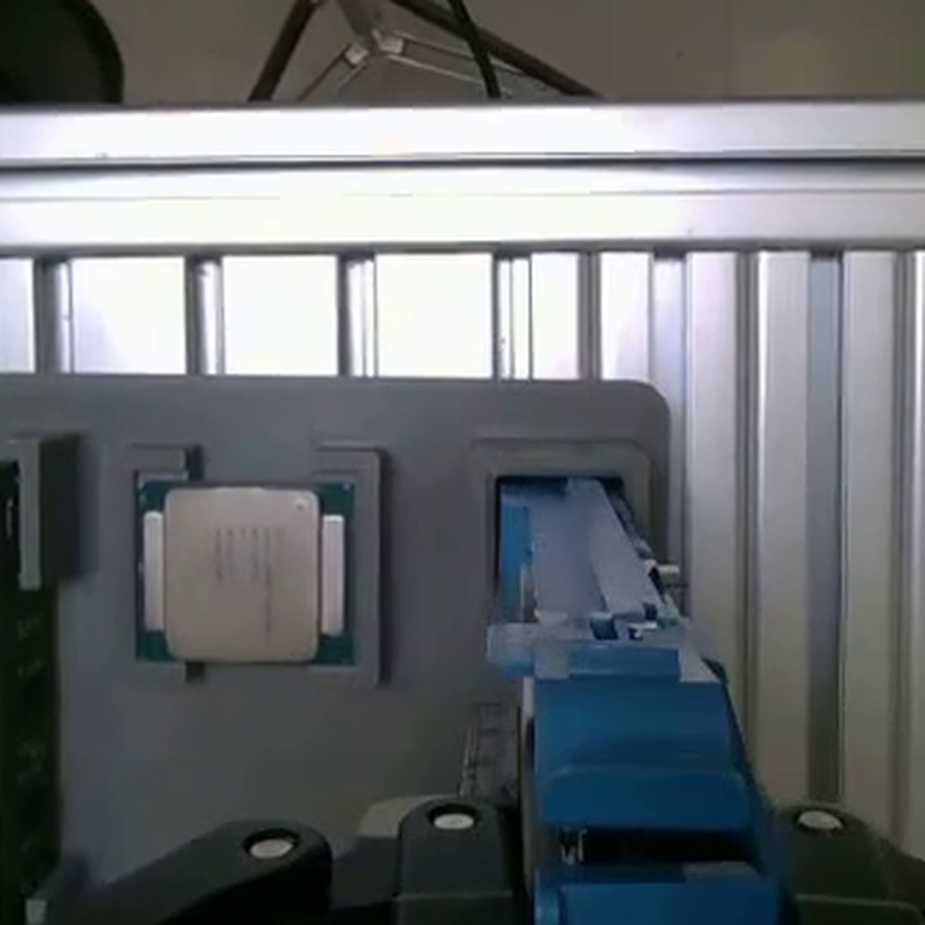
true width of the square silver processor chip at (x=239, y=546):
1.5 in.
